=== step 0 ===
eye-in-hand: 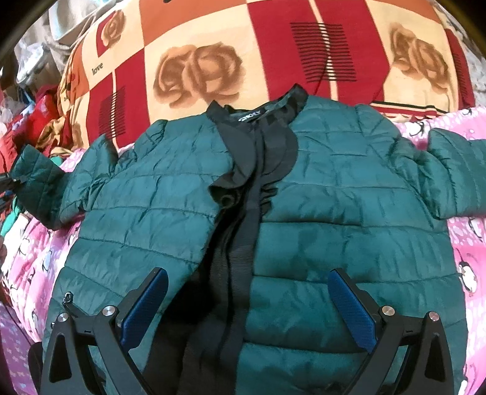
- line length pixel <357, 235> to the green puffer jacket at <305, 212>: 1.9 inches
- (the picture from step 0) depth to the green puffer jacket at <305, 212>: 5.9 inches
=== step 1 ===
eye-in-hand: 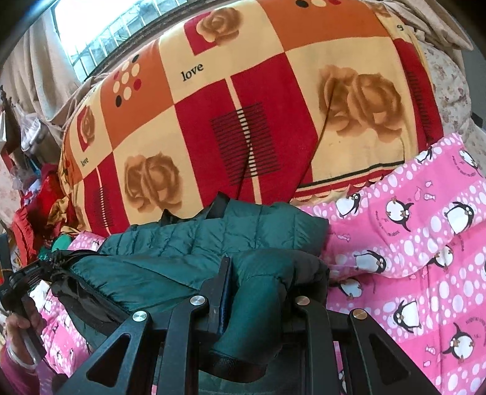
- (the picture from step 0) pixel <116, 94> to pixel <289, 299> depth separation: 10.5 inches
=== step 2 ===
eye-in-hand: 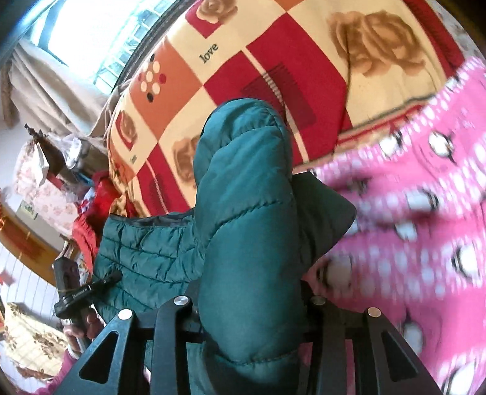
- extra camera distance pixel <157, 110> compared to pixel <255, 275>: 16.1 inches
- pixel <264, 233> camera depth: 3.0 inches
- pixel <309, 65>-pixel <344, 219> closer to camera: pixel <344, 219>
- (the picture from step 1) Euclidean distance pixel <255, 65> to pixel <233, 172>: 8.7 inches
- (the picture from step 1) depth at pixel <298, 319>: 2.7 inches
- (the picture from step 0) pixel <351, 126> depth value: 8.9 inches
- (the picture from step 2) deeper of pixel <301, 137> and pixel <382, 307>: pixel <301, 137>
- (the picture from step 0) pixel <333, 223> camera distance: 5.5 inches
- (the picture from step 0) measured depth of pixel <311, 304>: 3.9 inches
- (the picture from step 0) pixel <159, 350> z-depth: 3.2 inches
